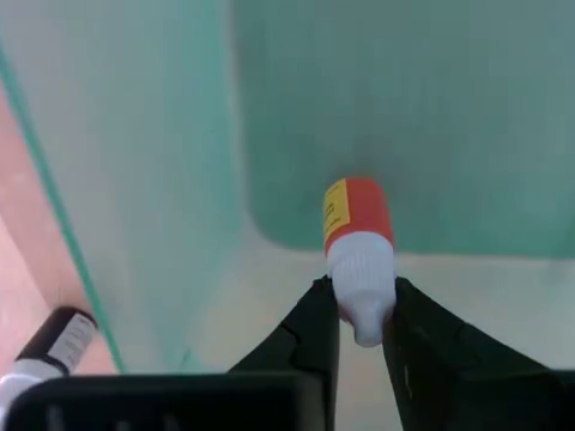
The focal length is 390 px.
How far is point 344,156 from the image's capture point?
118 millimetres

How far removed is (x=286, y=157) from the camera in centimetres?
12.0

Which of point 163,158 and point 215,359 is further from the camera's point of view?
point 215,359

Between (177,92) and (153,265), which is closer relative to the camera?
(177,92)

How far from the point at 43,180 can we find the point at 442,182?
130 mm

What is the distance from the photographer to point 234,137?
11.8cm

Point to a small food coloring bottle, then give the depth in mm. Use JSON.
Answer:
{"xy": [356, 228], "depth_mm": 96}

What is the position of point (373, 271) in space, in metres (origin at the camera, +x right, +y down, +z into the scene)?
(0.020, 0.013, 0.088)

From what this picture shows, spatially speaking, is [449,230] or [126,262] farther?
[126,262]

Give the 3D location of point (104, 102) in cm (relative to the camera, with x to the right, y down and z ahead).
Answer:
(-5.3, -3.3, 11.7)

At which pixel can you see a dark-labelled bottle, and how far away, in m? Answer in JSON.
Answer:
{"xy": [47, 357], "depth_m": 0.148}

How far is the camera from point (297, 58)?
0.10 meters

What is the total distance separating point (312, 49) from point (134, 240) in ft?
0.30

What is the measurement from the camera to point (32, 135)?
0.12 meters

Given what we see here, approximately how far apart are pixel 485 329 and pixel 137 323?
149 mm

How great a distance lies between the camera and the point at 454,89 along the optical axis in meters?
0.10

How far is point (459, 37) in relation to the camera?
0.10 m

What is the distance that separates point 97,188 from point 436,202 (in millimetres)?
112

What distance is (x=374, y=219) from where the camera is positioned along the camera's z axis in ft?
0.32
